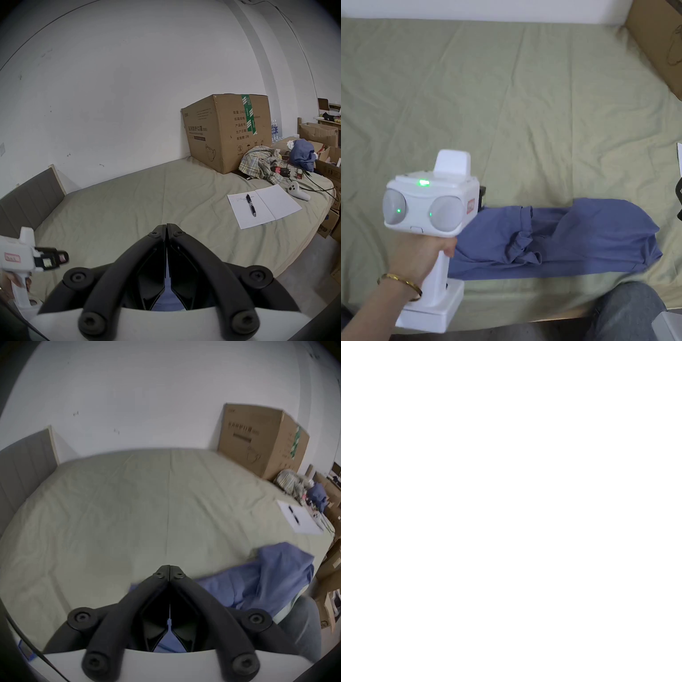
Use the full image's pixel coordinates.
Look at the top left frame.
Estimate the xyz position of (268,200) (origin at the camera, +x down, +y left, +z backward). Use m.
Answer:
(0.128, -0.427, -0.434)

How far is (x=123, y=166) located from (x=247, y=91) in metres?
1.746

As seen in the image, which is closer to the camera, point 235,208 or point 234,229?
point 234,229

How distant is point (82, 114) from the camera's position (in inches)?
37.79

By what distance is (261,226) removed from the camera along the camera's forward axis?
338 millimetres

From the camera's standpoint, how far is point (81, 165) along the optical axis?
1.102 meters

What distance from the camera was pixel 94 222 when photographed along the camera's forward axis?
56.0 cm

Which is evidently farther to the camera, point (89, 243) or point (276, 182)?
point (276, 182)

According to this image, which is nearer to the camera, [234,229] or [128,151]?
[234,229]

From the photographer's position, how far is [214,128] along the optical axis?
2.365ft

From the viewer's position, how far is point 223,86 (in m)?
1.144

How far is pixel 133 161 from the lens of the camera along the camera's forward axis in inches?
48.19

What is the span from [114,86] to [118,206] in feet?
3.504

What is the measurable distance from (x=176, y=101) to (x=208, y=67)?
0.583 m

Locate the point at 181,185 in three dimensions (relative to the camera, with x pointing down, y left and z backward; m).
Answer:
(0.091, -0.064, -0.758)

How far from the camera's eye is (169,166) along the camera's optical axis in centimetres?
113.1

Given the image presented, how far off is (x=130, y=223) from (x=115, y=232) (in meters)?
0.081

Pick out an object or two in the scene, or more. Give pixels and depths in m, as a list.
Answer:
- checked cloth [260, 165]: 0.597 m
- open notebook [264, 205]: 0.414 m
- brown box [227, 133]: 0.687 m
- pen [251, 205]: 0.438 m
